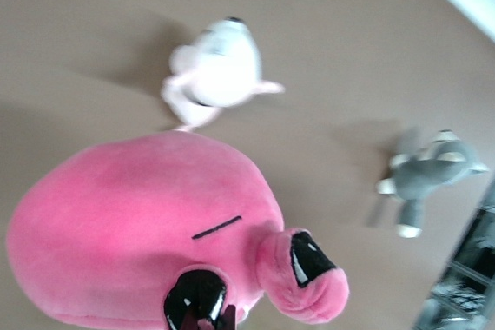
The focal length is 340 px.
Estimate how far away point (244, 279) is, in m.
0.18
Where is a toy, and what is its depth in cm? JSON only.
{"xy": [216, 70], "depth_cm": 42.0}
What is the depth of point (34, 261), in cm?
17.0
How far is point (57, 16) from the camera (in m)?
0.46
